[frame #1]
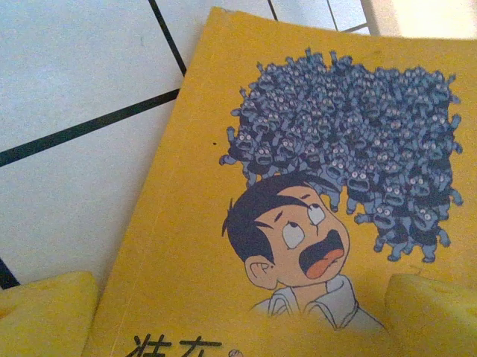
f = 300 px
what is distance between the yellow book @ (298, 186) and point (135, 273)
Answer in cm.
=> Approximately 6.8 cm.
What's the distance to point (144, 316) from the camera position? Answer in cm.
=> Approximately 9.8 cm.
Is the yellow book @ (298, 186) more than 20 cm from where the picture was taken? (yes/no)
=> No.
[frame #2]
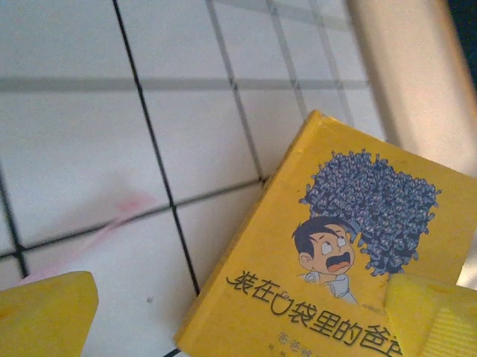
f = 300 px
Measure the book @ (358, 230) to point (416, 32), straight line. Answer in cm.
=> Approximately 44.2 cm.
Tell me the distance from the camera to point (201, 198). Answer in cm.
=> Approximately 24.8 cm.
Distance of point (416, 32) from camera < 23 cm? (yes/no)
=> No.
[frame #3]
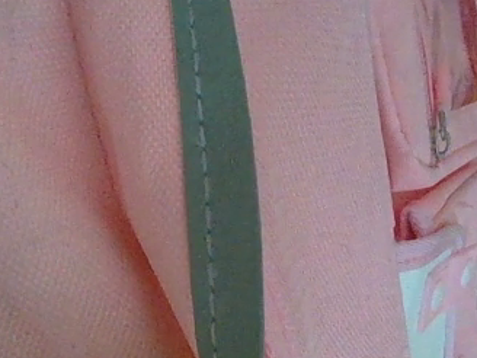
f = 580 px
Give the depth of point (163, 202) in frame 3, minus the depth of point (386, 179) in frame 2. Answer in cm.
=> -13.8 cm.
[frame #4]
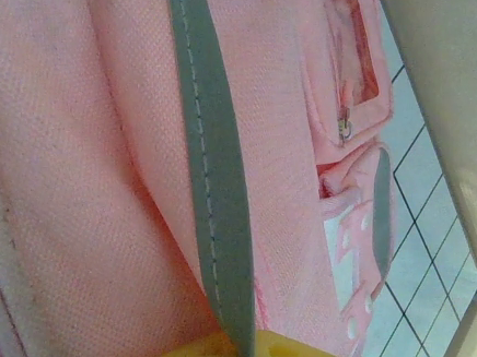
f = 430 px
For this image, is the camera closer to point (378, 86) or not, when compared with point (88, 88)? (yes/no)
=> No.
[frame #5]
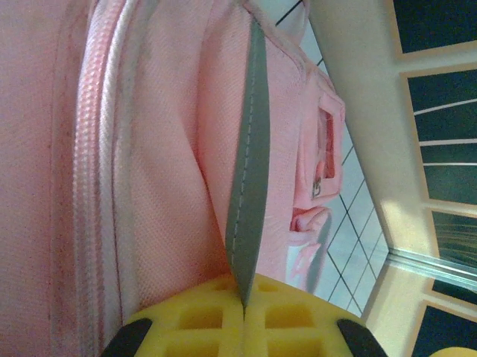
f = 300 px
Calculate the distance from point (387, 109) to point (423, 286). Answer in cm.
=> Approximately 54.4 cm.
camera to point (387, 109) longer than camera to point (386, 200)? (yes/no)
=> No.
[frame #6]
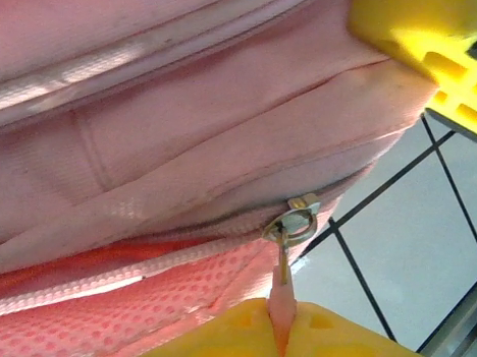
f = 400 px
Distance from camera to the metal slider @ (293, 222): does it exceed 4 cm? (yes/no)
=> Yes.
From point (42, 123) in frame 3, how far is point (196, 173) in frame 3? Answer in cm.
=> Approximately 2.5 cm.
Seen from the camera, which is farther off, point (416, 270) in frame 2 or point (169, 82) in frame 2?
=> Point (169, 82) in frame 2.
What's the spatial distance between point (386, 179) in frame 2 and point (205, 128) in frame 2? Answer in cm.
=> Approximately 15.5 cm.
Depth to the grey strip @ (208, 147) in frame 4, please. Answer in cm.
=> Approximately 10.4 cm.
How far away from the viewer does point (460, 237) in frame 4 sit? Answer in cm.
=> Approximately 73.3 cm.
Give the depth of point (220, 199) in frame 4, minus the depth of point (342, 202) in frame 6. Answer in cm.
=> -12.6 cm.
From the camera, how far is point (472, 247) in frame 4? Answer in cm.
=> Approximately 77.5 cm.
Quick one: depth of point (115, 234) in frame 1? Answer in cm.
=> Approximately 10.9 cm.
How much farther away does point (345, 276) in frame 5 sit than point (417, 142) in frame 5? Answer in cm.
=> Approximately 10.0 cm.
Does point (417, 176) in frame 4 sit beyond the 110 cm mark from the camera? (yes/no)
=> No.
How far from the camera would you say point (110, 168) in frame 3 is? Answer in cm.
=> Approximately 9.3 cm.
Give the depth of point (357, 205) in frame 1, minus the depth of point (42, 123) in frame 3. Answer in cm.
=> 2.2 cm.
